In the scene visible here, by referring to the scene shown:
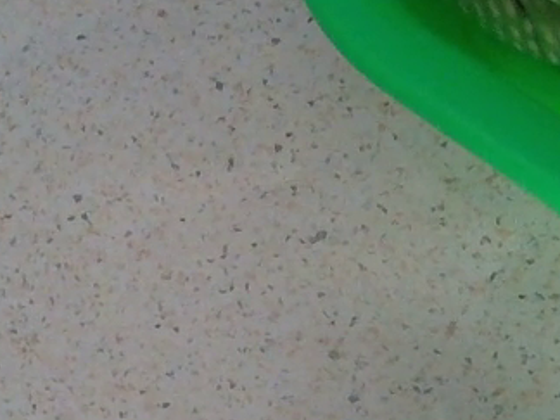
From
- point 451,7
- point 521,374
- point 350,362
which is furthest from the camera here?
point 350,362

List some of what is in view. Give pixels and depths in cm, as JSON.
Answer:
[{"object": "green plastic basket", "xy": [517, 137], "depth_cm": 14.2}]

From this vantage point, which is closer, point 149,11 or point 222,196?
point 222,196

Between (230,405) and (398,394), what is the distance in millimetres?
66

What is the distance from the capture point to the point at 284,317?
0.255 metres

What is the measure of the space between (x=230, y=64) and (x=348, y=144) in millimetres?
59

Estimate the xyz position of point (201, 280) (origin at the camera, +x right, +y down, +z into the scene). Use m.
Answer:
(-0.031, 0.028, 0.268)

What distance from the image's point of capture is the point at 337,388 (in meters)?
0.244

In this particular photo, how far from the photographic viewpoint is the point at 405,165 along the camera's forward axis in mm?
246

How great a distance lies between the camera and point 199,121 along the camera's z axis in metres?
0.276

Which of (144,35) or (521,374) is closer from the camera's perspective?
(521,374)

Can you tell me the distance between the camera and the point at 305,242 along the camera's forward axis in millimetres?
255

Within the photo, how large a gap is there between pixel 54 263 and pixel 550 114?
0.219m

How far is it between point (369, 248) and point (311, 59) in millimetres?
75

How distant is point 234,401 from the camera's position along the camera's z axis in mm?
258

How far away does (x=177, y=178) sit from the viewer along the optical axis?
0.277 m

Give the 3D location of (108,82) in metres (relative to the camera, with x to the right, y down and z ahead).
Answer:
(-0.073, -0.054, 0.293)

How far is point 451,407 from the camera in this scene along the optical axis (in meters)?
0.230
